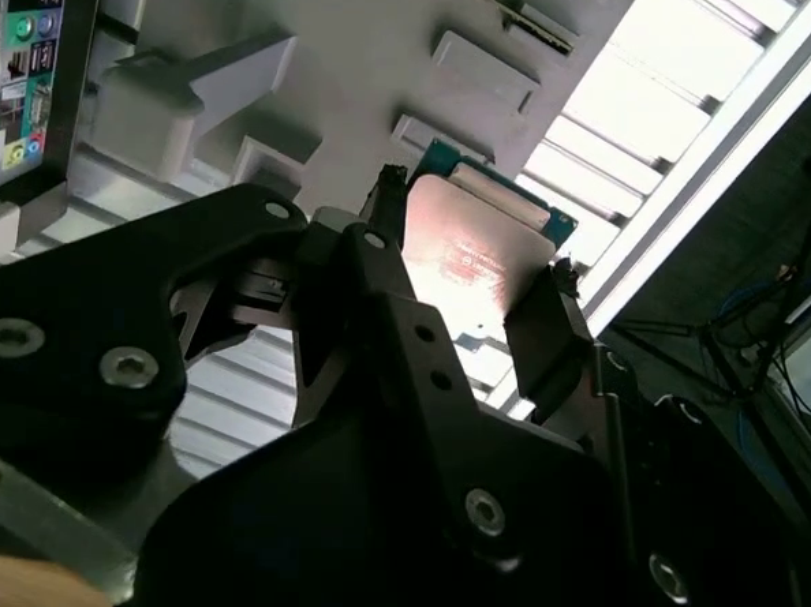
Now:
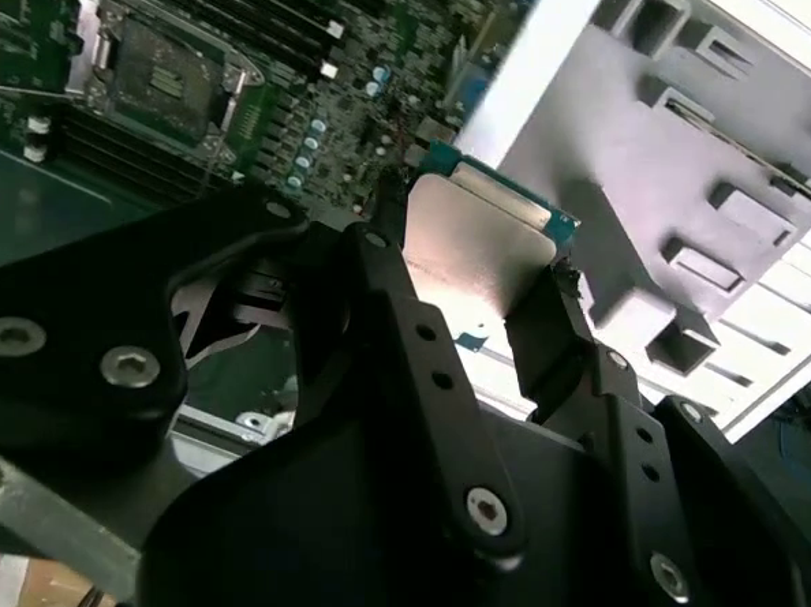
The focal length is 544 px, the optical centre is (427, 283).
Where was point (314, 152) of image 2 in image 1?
out of view
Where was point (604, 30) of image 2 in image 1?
out of view
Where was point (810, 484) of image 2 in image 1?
[773, 481]
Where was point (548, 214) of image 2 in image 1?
moved
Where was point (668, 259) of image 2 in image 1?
[391, 134]
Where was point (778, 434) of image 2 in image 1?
[737, 426]
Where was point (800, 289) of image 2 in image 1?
[583, 184]
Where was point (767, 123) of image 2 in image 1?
out of view
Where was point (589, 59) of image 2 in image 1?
out of view
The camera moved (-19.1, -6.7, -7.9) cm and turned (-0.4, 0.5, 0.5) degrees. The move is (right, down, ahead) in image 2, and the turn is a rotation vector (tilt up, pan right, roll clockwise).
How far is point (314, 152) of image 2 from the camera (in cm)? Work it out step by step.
Match in image 1: out of view, so can't triangulate
Estimated depth ≈ 34.3 cm
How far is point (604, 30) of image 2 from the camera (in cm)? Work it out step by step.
Match in image 1: out of view, so can't triangulate
Estimated depth ≈ 30.9 cm
